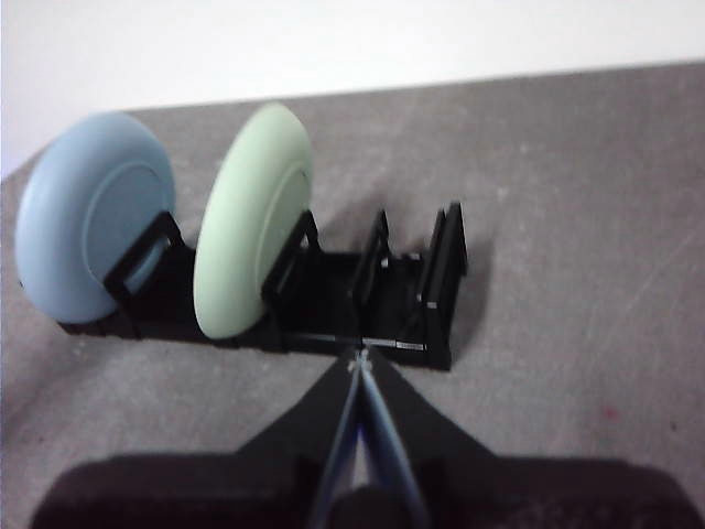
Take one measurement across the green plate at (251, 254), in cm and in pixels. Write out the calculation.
Actual size ≈ 18.1 cm
Edges: (202, 332), (295, 115)
Size in pixels = sqrt((295 - 202)^2 + (332 - 115)^2) = 236 px
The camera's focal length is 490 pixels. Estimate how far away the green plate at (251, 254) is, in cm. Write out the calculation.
Depth = focal length * actual size / size in pixels = 490 * 18.1 / 236 = 37.6 cm
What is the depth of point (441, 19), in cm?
70.4
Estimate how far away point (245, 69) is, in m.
0.850
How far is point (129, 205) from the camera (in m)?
0.463
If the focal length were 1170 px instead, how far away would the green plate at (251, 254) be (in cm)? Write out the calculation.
Depth = focal length * actual size / size in pixels = 1170 * 18.1 / 236 = 89.7 cm
